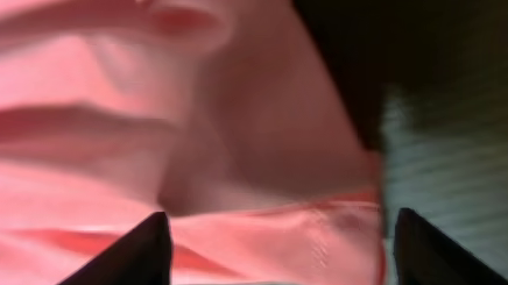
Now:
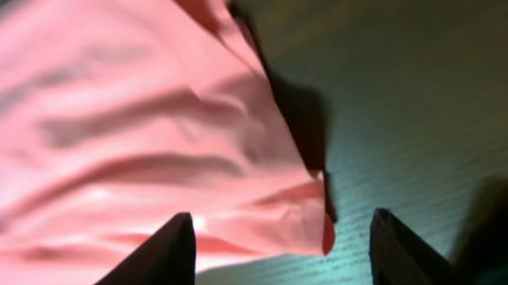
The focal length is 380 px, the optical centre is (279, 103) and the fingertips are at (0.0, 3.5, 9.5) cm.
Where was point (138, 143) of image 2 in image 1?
[25, 85]
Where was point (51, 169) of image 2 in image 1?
out of view
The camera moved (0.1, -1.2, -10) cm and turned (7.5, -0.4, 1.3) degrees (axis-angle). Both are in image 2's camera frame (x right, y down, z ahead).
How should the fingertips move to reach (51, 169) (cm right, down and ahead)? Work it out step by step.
Same point in image 1: out of view, so can't triangulate
Estimated depth: about 26.9 cm
Right of the camera: about -16.3 cm
Down from the camera: about 4.7 cm
From the fingertips = (right, down, depth) - fingertips = (-16.3, 4.7, 26.9) - (0.0, 3.5, 9.5) = (-16.3, 1.2, 17.4) cm
Is that point where the fingertips would close? no
